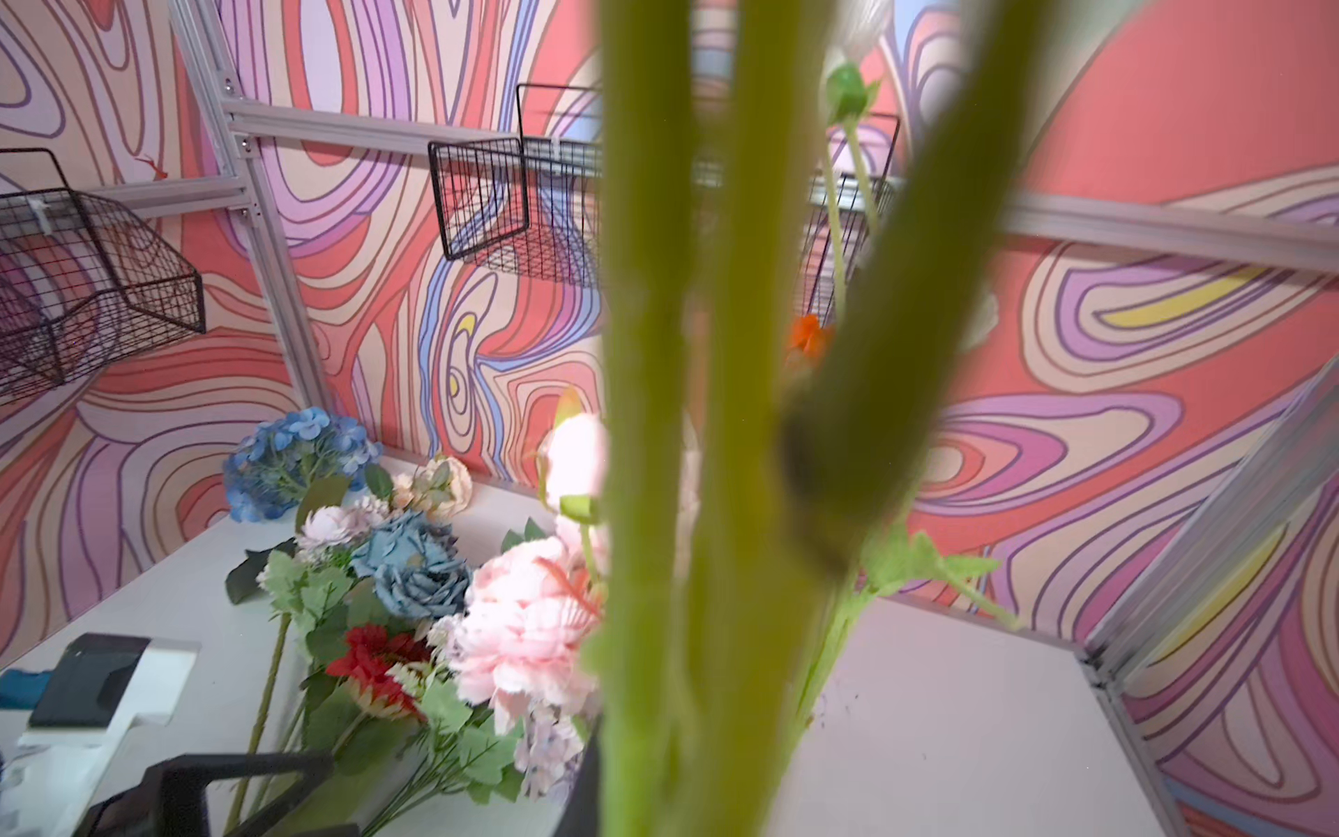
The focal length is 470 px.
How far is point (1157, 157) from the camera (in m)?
0.388
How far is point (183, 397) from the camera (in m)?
0.633
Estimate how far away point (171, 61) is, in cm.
55.7
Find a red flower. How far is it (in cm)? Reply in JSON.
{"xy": [374, 649], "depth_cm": 39.9}
